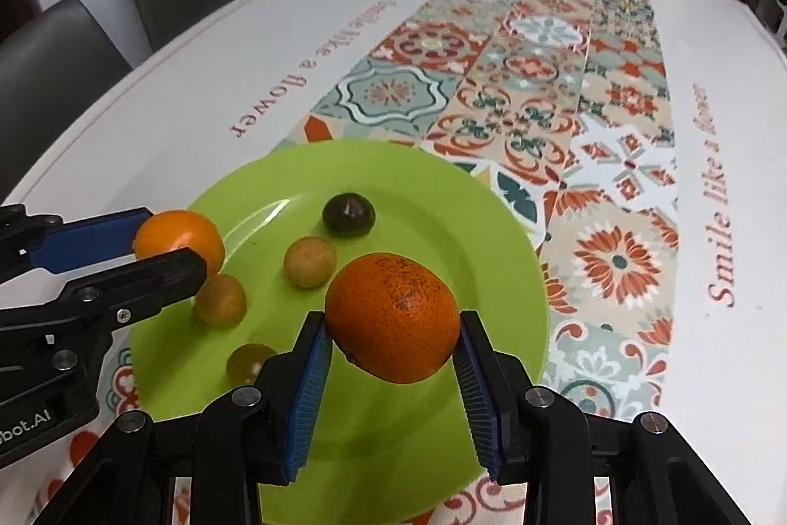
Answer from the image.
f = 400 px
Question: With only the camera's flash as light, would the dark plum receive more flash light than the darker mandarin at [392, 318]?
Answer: no

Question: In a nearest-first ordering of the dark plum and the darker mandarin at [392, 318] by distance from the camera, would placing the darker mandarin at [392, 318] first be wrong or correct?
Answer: correct

